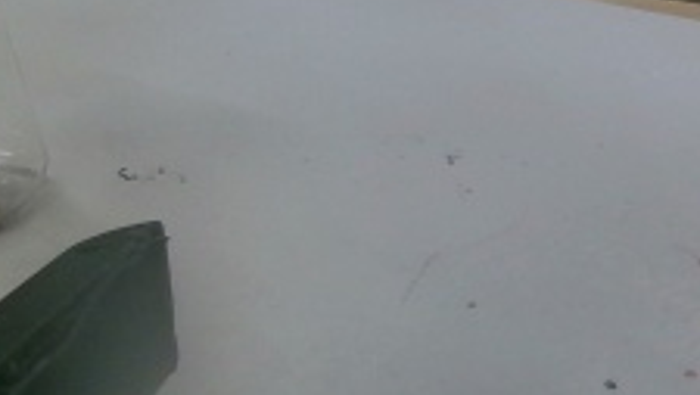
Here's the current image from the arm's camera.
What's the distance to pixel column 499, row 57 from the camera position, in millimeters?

359

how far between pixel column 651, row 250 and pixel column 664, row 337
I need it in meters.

0.041

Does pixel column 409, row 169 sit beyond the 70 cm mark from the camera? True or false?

false

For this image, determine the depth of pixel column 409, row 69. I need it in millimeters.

351

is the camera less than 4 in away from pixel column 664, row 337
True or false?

false

